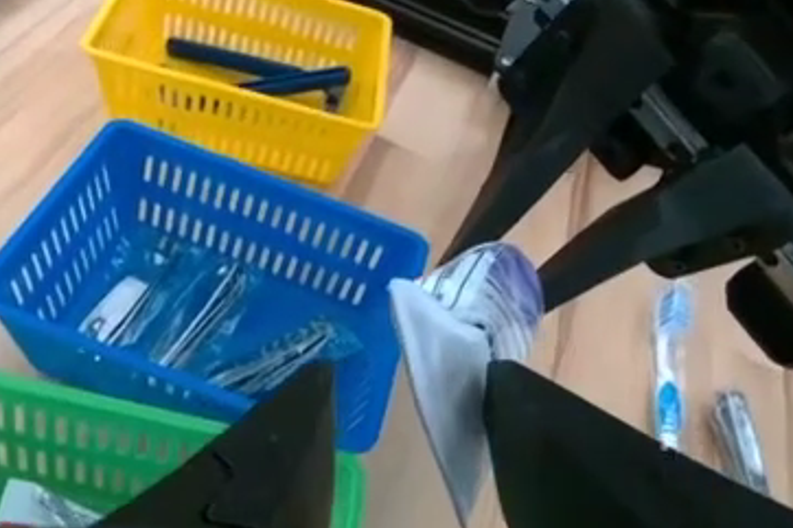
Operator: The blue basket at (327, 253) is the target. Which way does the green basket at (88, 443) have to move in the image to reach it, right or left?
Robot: right
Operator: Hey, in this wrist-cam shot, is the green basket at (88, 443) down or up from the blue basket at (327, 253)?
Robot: down
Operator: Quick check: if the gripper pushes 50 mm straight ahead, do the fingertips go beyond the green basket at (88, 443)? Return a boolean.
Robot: false
